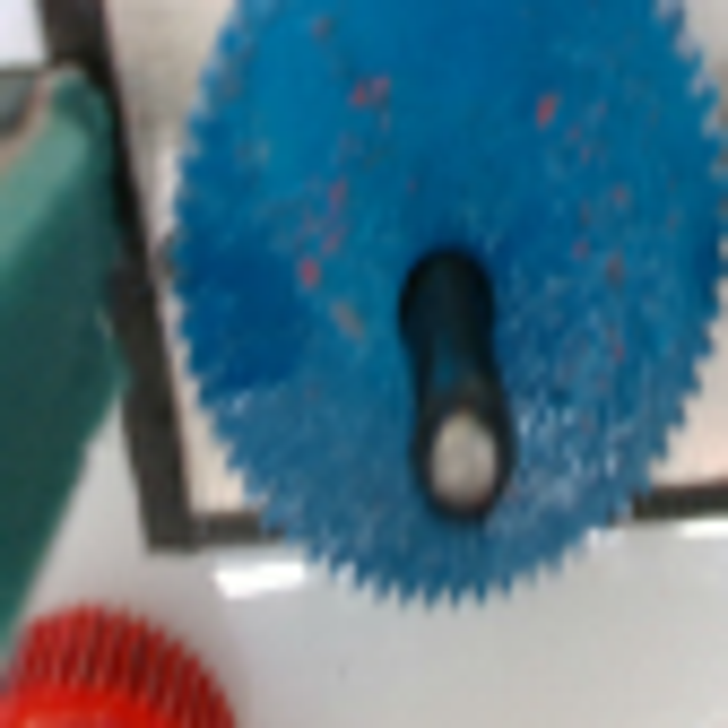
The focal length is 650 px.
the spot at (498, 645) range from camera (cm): 37.3
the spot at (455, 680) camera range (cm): 37.9
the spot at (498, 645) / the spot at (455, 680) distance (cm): 3.7
